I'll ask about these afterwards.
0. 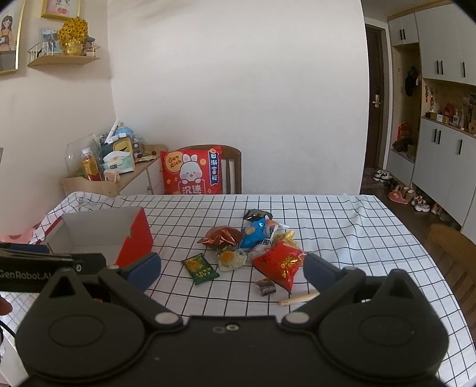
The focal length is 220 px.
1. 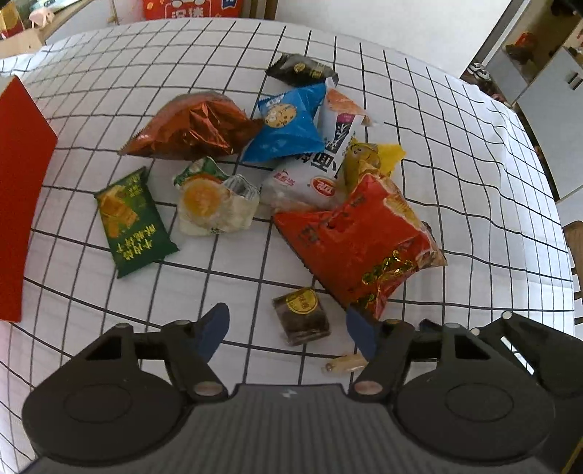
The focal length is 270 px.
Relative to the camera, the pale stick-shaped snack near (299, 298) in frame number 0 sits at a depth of thirty-six centimetres.
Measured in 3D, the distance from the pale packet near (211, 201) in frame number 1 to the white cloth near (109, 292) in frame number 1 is eleven centimetres.
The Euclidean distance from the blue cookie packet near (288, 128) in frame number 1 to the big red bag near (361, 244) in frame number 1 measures ten centimetres.
